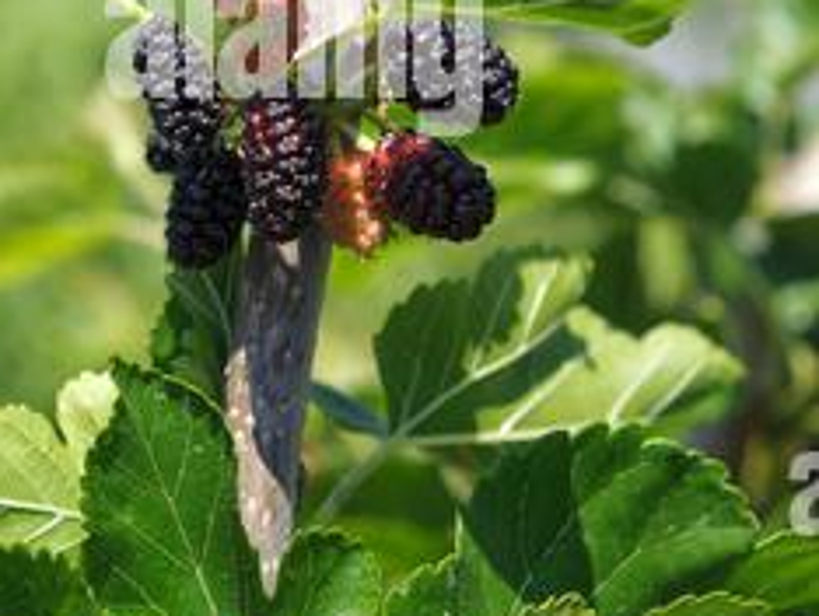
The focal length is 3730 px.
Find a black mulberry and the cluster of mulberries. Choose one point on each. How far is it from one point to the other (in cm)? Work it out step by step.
Black mulberry: at (176, 96), depth ≈ 61.0 cm
Cluster of mulberries: at (306, 141), depth ≈ 59.7 cm
Difference across the image ≈ 2.2 cm
Depth difference = 61.0 − 59.7 = 1.3 cm
Distance = √(difference across the image² + depth difference²) = √(2.2² + 1.3²) = 2.6 cm
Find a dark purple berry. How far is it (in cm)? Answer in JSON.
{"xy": [285, 166], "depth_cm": 59.4}
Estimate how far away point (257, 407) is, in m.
0.61
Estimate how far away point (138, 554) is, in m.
0.60
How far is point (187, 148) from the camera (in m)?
0.62
